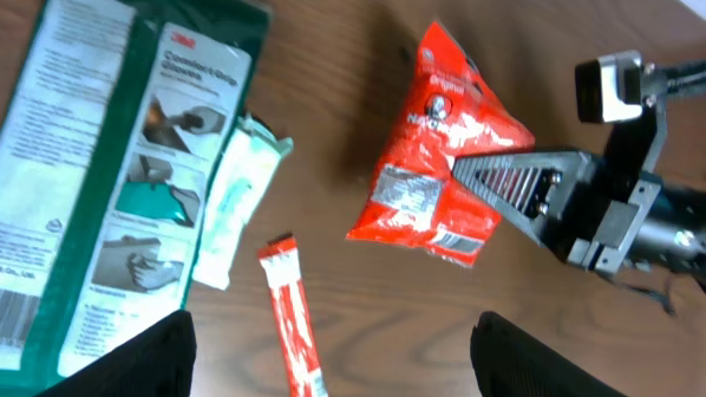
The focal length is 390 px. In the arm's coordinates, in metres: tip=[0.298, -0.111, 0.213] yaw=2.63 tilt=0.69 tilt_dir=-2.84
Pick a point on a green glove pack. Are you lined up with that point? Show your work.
Green glove pack: at (74, 261)
Going straight down, the gripper lands at: (192, 250)
Gap right in the image: about -0.069 m
Gap up in the image: about -0.006 m
Image right, in the arm's axes = (cos(yaw), sin(yaw)) = (cos(2.63), sin(2.63)) = (-0.872, 0.490)
Image up, in the arm's axes = (-sin(yaw), cos(yaw)) = (-0.490, -0.872)
Move = gap right * image right + gap up * image up = -0.069 * (-0.872, 0.490) + (-0.006) * (-0.490, -0.872) = (0.063, -0.029) m
Target = tip + move = (0.298, -0.111) + (0.063, -0.029) = (0.361, -0.140) m
Distance to move = sqrt(0.063^2 + (-0.029)^2) = 0.069 m
Lined up (within 0.02 m)? 0.069 >= 0.02, so no
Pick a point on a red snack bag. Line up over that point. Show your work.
Red snack bag: at (279, 260)
Going straight down, the gripper lands at: (192, 250)
Gap right in the image: about 0.074 m
Gap up in the image: about -0.015 m
Image right, in the arm's axes = (cos(yaw), sin(yaw)) = (cos(2.63), sin(2.63)) = (-0.872, 0.490)
Image up, in the arm's axes = (-sin(yaw), cos(yaw)) = (-0.490, -0.872)
Move = gap right * image right + gap up * image up = 0.074 * (-0.872, 0.490) + (-0.015) * (-0.490, -0.872) = (-0.057, 0.049) m
Target = tip + move = (0.298, -0.111) + (-0.057, 0.049) = (0.241, -0.062) m
Distance to move = sqrt((-0.057)^2 + 0.049^2) = 0.075 m
Lined up before the move (within 0.02 m)? 0.075 >= 0.02, so no
